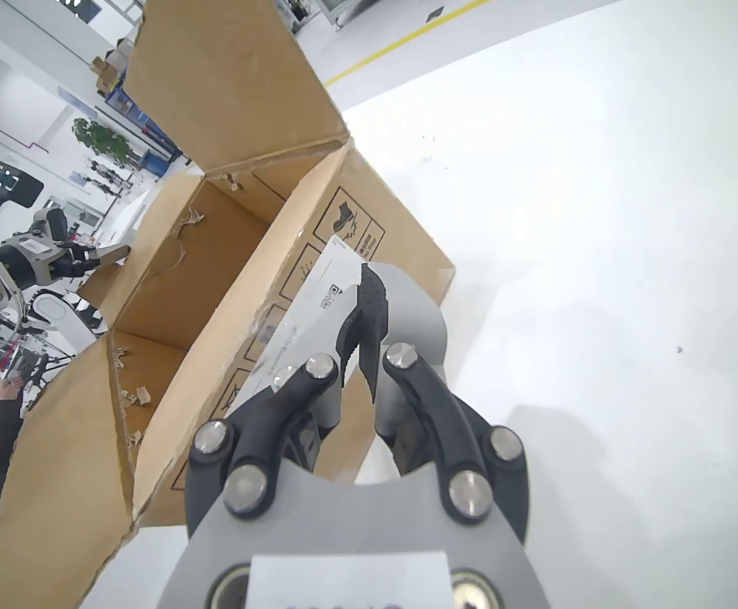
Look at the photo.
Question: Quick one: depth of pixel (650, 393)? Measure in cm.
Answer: approx. 16.7 centimeters

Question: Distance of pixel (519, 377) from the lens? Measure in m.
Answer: approx. 0.214 meters

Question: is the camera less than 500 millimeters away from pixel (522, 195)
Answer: yes

